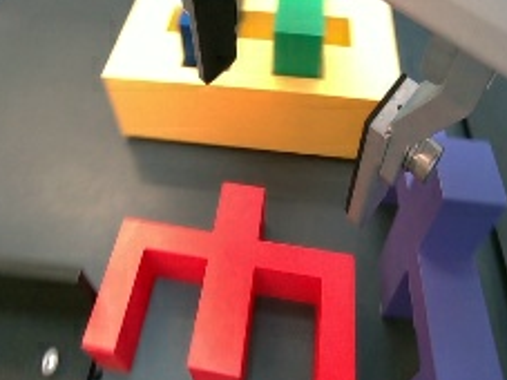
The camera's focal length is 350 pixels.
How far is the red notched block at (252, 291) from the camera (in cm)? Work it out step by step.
Real span: about 15.3 cm
Endpoints: (110, 263), (353, 312)
Span in pixels = sqrt((353 - 110)^2 + (312 - 263)^2) = 248 px
Depth = focal length * real span / span in pixels = 350 * 15.3 / 248 = 21.6 cm
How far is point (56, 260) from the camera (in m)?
0.26
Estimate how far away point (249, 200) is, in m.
0.24
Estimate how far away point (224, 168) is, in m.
0.30
